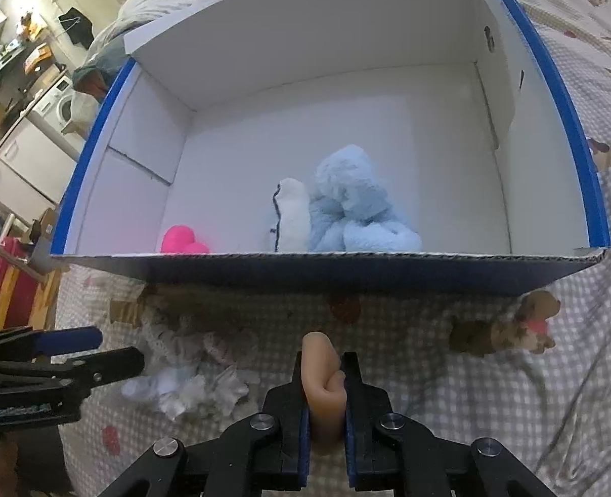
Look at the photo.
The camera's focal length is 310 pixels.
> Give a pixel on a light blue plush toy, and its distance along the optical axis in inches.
(356,206), 7.3 inches
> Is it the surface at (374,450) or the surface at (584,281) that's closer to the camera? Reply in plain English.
The surface at (374,450) is closer.
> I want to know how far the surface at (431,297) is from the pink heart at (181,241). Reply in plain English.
Around 7.9 inches.
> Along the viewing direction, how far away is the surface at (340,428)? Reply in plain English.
Roughly 3.3 inches from the viewpoint.
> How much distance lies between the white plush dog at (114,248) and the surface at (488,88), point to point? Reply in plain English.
This image doesn't seem to have a white plush dog in it.
